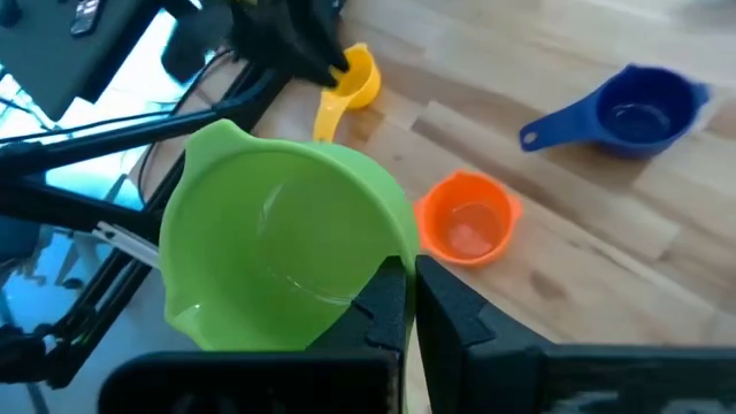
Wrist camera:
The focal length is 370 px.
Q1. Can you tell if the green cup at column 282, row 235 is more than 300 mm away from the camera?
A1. No

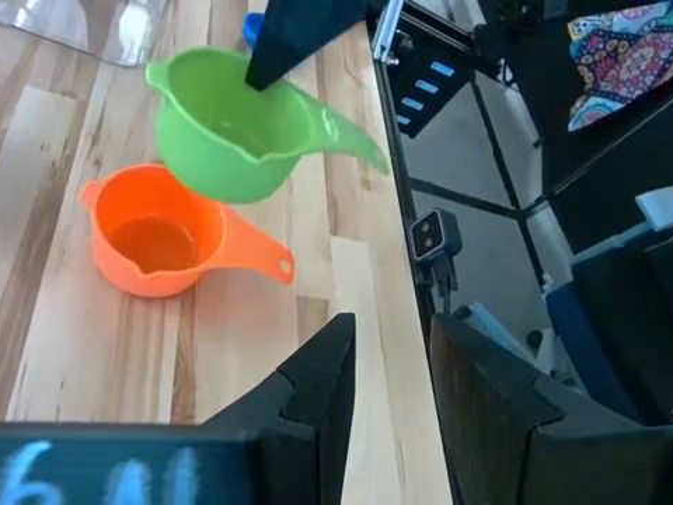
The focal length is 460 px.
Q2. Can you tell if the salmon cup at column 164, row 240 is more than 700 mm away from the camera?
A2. No

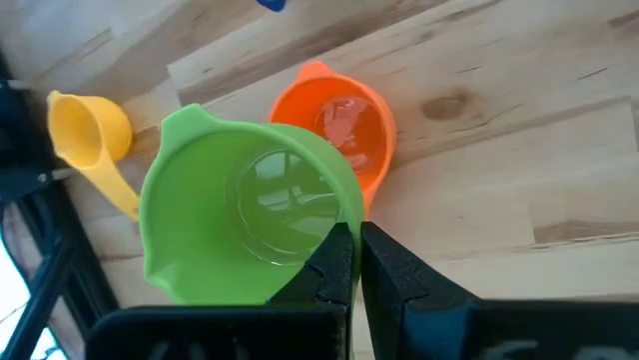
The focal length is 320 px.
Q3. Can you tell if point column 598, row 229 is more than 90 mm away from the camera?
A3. Yes

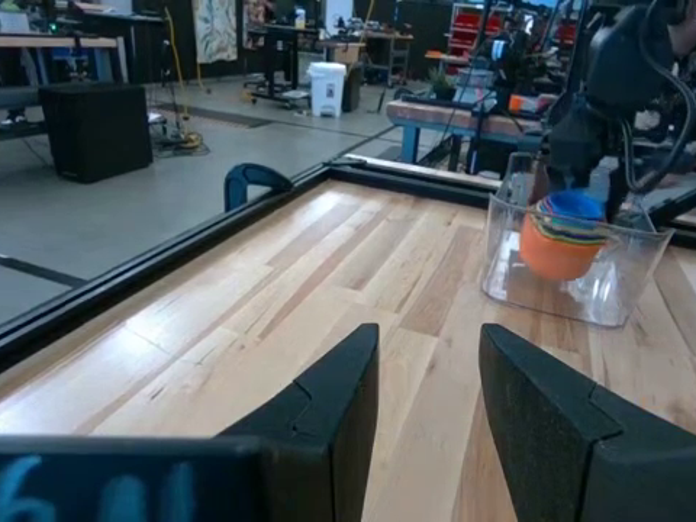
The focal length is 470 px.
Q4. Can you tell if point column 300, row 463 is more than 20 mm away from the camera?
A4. Yes

